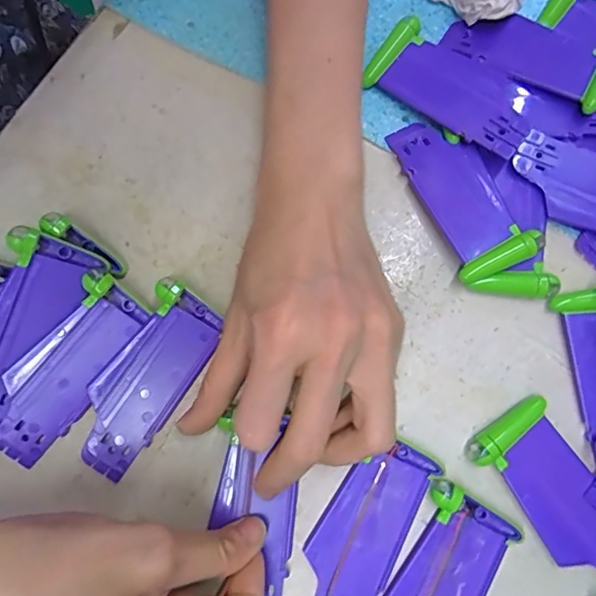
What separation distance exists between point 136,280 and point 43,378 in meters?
0.06

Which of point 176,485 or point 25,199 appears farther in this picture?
point 25,199

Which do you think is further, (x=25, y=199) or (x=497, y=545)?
(x=25, y=199)

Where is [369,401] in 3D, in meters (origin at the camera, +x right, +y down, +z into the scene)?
(0.028, 0.041, 0.202)

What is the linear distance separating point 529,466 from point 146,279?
0.667 feet

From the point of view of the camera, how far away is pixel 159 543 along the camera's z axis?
18.3 cm

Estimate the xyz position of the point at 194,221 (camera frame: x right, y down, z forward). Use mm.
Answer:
(-53, -39, 260)

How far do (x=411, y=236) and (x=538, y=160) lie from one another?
7.3 cm

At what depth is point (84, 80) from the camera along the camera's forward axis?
27.3cm

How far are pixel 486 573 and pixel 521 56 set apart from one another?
257mm

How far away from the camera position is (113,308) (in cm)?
24.2

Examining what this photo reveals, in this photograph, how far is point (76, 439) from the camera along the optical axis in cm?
24.1

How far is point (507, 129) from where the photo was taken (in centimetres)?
24.5

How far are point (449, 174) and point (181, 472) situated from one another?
0.20m

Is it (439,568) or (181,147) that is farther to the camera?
(181,147)

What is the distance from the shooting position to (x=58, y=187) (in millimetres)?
263

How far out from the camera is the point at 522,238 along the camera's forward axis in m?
0.24

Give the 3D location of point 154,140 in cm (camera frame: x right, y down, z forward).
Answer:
(-7.7, -8.4, 26.9)

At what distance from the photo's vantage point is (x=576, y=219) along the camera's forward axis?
0.25m

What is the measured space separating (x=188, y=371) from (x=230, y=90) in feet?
0.50

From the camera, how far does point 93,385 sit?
0.24m
